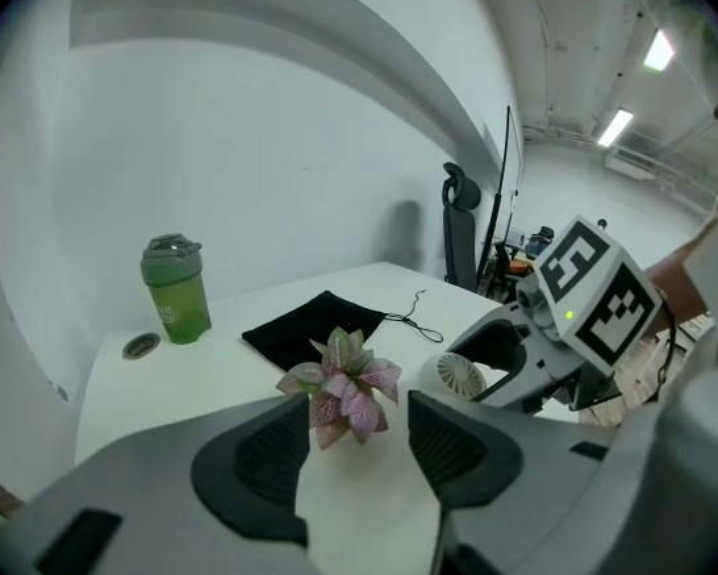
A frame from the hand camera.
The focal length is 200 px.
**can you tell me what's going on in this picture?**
a gripper with dark fingers reaches toward a pink and green plant on a white table, with a green shaker bottle, a black drawstring pouch and another gripper with marker tags nearby.

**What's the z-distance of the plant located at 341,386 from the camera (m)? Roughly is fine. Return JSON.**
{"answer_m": 0.13}

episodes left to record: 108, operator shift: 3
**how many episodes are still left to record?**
there are 108 episodes left to record.

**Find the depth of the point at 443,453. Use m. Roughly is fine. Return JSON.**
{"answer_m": 0.06}

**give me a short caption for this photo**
gripper reaching for a small plant

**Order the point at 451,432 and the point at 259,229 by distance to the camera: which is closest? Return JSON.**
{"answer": "point at 451,432"}

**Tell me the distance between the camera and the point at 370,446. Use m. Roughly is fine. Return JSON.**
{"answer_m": 0.15}

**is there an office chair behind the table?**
yes, there is

